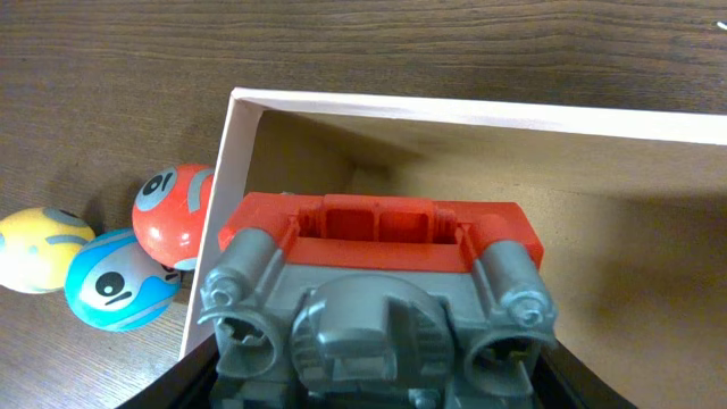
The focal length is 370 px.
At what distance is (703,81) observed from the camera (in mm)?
156

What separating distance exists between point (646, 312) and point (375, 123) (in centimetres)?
14.4

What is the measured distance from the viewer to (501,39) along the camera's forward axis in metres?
0.188

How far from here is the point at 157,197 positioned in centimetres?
19.0

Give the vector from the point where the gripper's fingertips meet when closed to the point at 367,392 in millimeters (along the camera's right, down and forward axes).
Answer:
(2, 1, -25)

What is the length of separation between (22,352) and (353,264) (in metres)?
0.369

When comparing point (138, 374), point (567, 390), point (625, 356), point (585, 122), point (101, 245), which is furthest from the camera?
point (138, 374)

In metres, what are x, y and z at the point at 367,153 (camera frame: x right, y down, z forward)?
(0.003, -0.022, 0.167)

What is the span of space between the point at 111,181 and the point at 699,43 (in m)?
0.363

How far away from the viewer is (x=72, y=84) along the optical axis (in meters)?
0.312

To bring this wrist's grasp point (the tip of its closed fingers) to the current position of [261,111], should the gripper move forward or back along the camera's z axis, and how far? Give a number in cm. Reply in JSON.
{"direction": "forward", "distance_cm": 3.2}

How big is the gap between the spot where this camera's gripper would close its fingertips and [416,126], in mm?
61

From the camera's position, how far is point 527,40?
0.602ft

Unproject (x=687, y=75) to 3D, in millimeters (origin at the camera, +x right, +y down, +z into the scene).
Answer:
(142, -55, 159)

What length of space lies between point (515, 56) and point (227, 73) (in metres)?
0.182

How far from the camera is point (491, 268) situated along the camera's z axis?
67mm

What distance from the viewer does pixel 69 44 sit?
32.0cm

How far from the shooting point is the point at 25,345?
0.296 m

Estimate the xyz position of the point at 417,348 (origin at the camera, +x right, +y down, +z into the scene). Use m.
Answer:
(0.010, 0.025, 0.064)

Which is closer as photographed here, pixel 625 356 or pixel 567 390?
pixel 567 390

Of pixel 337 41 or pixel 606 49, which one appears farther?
pixel 337 41

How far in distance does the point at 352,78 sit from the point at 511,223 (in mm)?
163

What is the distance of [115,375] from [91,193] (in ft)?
0.453

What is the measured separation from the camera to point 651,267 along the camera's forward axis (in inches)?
6.15

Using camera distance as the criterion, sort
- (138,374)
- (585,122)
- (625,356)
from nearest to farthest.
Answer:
(585,122) < (625,356) < (138,374)

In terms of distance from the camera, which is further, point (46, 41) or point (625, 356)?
point (46, 41)

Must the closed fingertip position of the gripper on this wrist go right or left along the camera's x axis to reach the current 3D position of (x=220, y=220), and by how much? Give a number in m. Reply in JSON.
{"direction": "left", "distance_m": 0.046}
